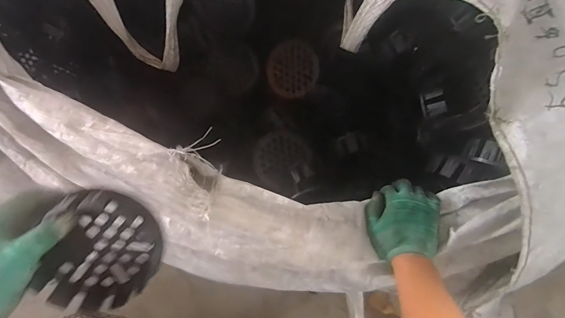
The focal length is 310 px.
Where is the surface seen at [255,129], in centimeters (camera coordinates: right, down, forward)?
(-7.3, -7.8, 83.9)

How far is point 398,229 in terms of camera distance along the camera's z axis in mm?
495

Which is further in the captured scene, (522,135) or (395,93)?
(395,93)

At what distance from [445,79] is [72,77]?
0.991m

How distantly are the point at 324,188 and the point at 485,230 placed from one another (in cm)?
28.8

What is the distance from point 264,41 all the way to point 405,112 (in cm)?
37.0

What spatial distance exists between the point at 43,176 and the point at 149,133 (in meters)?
0.284

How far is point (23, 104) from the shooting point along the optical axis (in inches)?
21.80

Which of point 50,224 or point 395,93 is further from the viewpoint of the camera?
point 395,93

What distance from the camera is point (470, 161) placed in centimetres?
54.3

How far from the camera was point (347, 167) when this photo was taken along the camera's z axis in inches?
26.11

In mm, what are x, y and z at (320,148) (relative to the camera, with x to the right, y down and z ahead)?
(86, -24, 703)

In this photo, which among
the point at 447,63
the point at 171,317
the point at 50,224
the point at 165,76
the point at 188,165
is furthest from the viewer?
the point at 171,317

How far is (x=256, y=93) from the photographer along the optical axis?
2.669 ft

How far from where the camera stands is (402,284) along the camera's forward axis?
44.0 centimetres

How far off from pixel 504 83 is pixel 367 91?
0.871 feet

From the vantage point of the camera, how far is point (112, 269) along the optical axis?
371 mm

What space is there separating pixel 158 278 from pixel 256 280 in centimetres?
170.2

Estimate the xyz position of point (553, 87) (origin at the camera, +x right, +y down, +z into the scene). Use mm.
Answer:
(357, -95, 413)

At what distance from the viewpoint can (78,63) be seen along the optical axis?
910mm

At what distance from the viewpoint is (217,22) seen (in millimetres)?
732

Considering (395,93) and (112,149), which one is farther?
(395,93)

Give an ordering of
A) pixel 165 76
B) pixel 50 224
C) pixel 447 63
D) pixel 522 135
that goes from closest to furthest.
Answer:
pixel 50 224 → pixel 522 135 → pixel 447 63 → pixel 165 76
